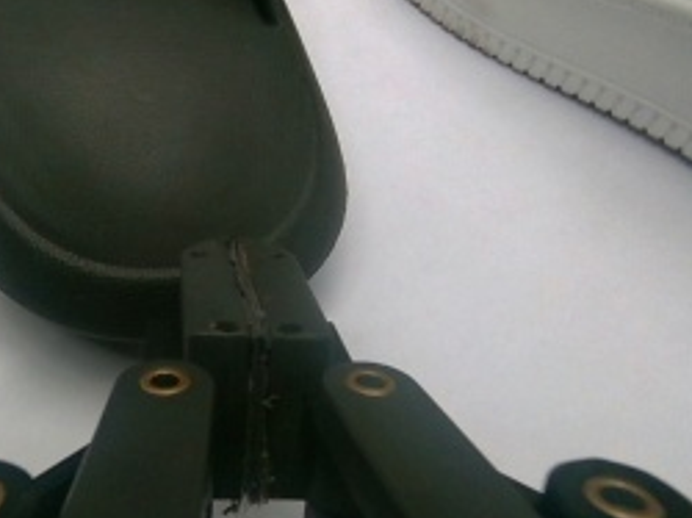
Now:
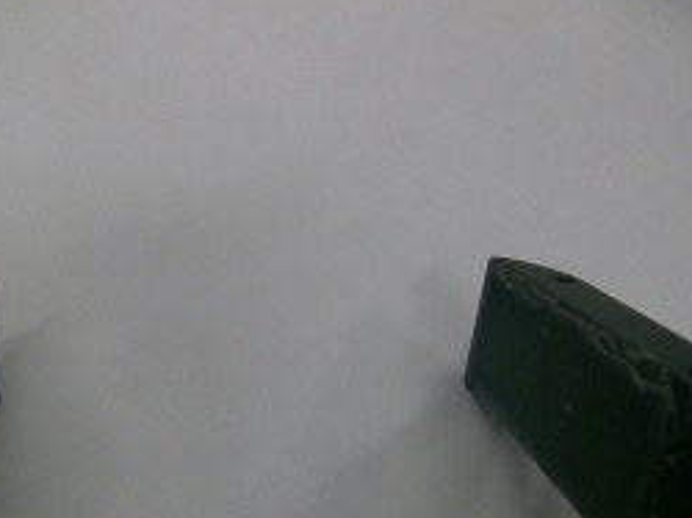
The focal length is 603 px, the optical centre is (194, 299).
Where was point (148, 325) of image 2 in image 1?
out of view
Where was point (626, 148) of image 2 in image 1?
[576, 444]
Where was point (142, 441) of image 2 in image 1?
out of view
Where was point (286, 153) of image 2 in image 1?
hidden
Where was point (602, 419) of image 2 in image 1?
on the gripper
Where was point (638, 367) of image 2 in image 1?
on the gripper
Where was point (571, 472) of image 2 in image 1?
on the gripper
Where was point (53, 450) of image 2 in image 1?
out of view
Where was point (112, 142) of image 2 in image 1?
out of view
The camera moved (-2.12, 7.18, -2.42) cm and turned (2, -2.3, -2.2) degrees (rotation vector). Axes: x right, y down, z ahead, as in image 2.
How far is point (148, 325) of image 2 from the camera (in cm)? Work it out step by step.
In image 1: out of view, so can't triangulate
Depth ≈ 10.9 cm
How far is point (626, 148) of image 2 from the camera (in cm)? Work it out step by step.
In image 1: (576, 444)
Lens distortion: small
With the camera's turn undone = (576, 444) rotated by (-2, 2.3, 2.2) degrees = (608, 486)
Parallax in y = 486 - 148 = 338 px
Pixels from centre = 486 - 299 = 187 px
Depth = (focal length × move down - pixels from centre × move ahead) / parallax = (603 × 7.18 - 187 × (-2.42)) / 338 = (4329.54 - (-452.54)) / 338 = 4782.08 / 338 = 14.1 cm
